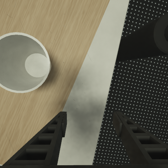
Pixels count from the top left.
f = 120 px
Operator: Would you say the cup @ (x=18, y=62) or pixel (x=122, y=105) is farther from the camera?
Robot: pixel (x=122, y=105)
